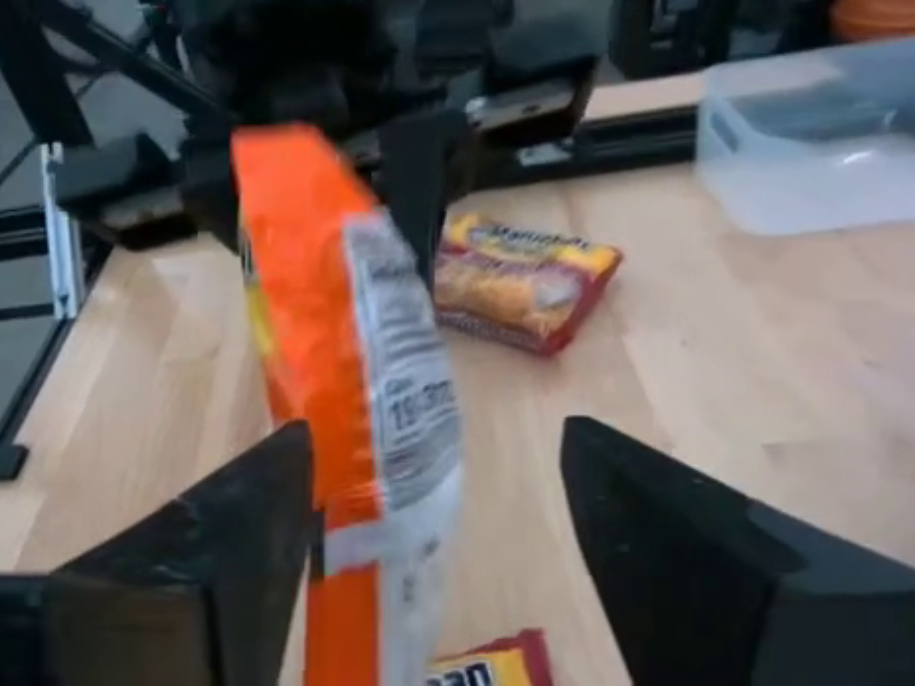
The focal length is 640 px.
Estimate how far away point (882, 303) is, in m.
0.401
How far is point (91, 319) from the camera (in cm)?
52.7
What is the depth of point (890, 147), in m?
0.522
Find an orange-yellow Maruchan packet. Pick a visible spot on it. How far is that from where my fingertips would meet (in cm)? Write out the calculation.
Where the fingertips would meet: pixel (436, 443), depth: about 10.9 cm
Orange-yellow Maruchan packet: pixel (356, 362), depth: about 11.4 cm
Ahead = object depth - fingertip depth = 11.4 - 10.9 = 0.5 cm
Right of the fingertips: about -1.4 cm
Down from the fingertips: about -1.3 cm
Straight-line distance = sqrt(ahead^2 + right^2 + down^2) = sqrt(0.5^2 + (-1.4)^2 + (-1.3)^2) = 2.0 cm
